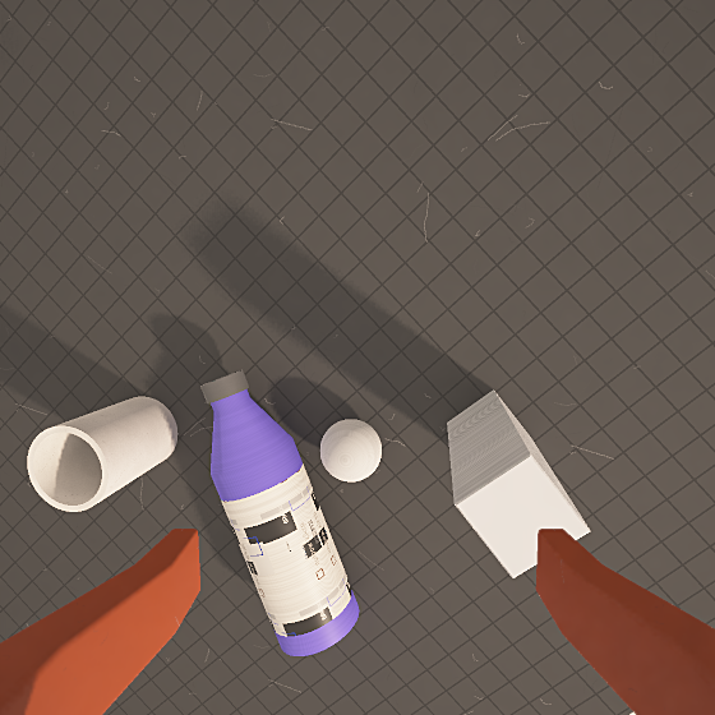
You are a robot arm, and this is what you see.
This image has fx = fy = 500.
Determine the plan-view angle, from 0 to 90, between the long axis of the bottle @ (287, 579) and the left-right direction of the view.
69°.

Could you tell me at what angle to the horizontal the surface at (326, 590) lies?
50°.

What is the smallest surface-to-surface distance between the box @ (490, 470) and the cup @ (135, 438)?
0.206 m.

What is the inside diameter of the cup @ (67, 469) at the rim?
0.047 m.

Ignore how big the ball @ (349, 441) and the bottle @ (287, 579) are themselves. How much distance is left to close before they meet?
0.014 m.

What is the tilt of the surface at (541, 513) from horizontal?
0°.

